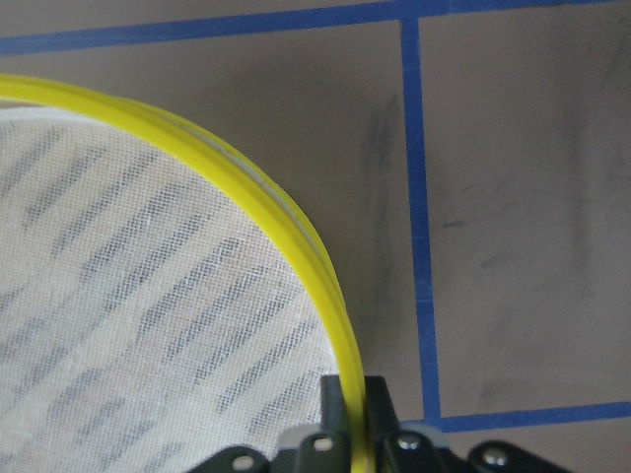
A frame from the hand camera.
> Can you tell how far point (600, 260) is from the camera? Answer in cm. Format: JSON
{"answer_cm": 26}
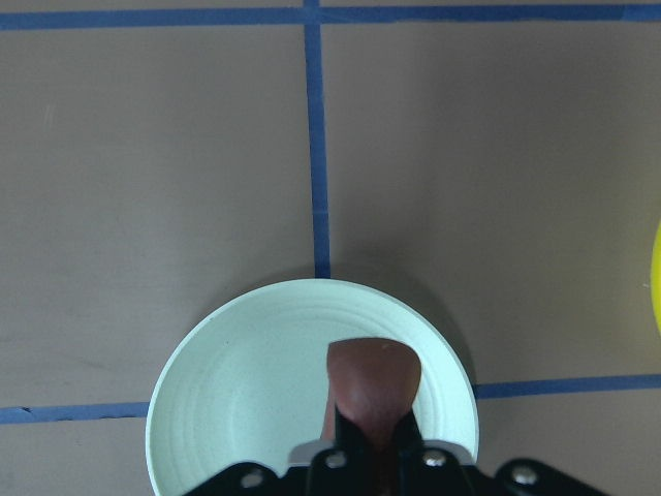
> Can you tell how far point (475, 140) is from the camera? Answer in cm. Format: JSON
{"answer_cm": 30}
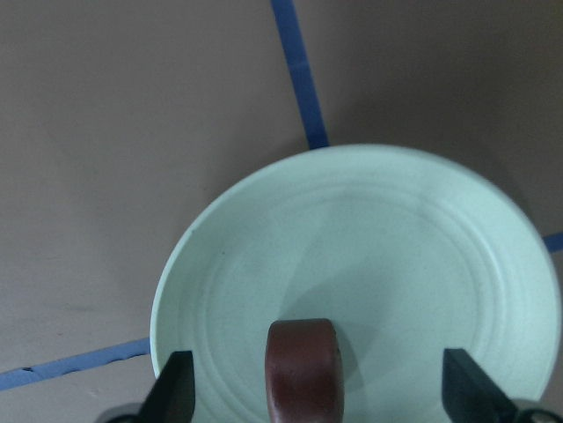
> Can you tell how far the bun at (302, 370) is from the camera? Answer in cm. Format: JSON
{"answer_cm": 19}
